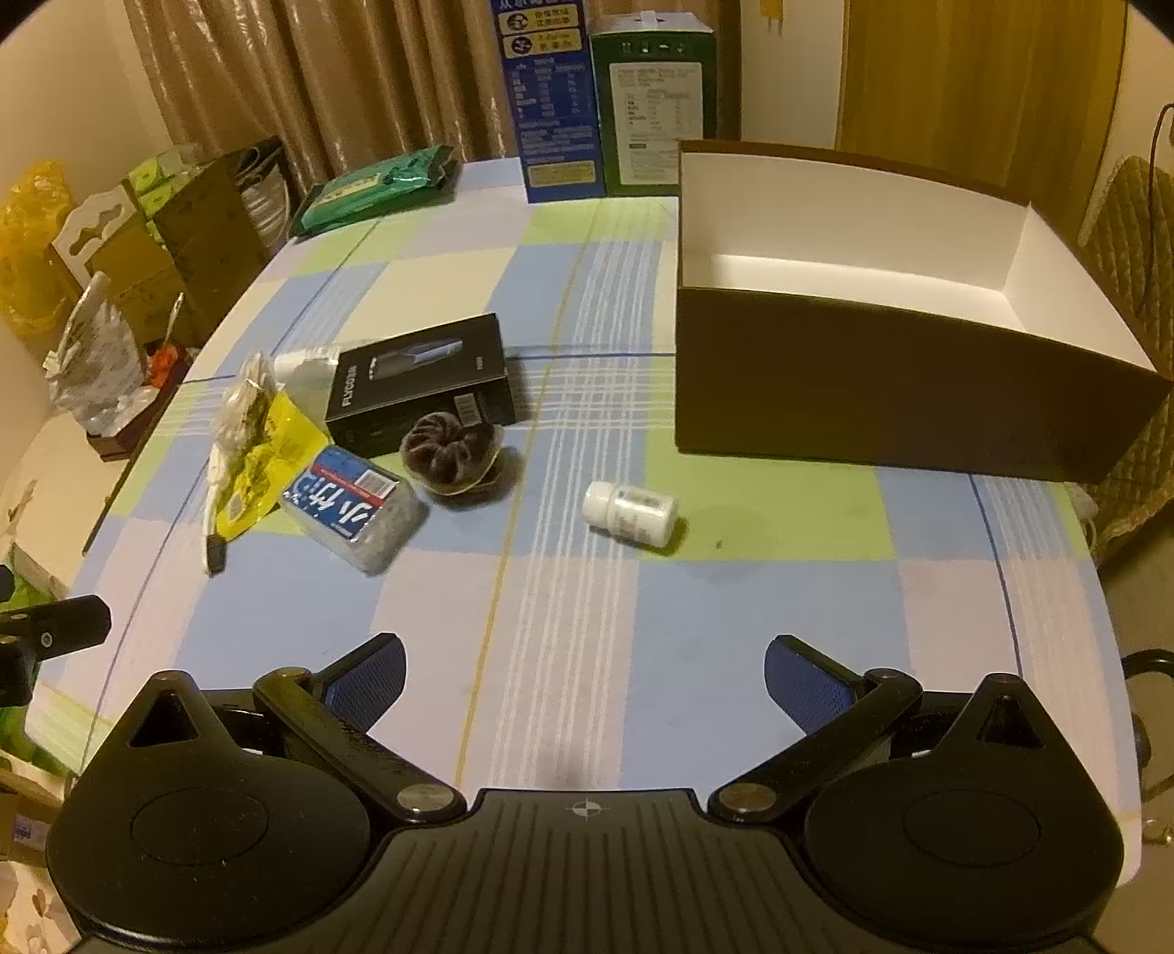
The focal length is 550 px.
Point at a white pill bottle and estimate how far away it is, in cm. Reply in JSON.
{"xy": [629, 511], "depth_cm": 29.4}
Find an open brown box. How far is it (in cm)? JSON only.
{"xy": [879, 323], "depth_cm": 23.2}
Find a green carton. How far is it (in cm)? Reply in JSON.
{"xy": [654, 111], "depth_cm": 44.1}
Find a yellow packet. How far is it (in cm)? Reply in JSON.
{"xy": [269, 459], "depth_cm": 33.8}
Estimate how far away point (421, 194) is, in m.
0.582
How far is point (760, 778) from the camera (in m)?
0.060
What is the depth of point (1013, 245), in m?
0.361
